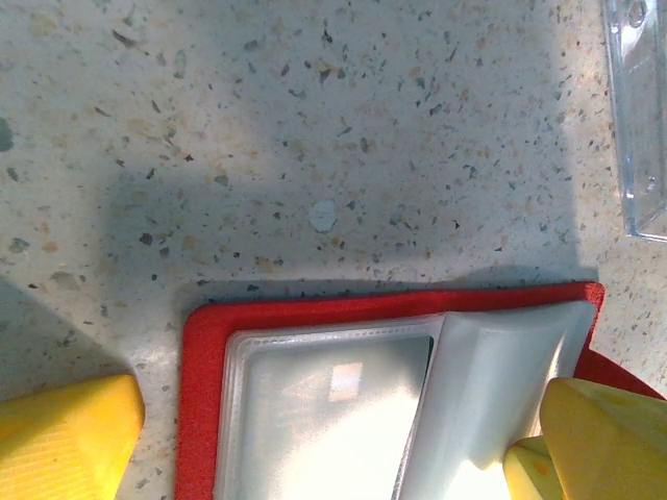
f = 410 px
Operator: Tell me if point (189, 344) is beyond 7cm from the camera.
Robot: Yes.
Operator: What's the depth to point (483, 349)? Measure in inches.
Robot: 4.9in.
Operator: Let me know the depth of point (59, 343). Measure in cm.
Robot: 8.3cm.
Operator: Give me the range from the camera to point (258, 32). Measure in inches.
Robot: 3.2in.
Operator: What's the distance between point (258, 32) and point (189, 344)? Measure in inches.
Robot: 2.7in.
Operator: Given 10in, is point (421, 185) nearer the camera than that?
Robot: Yes.
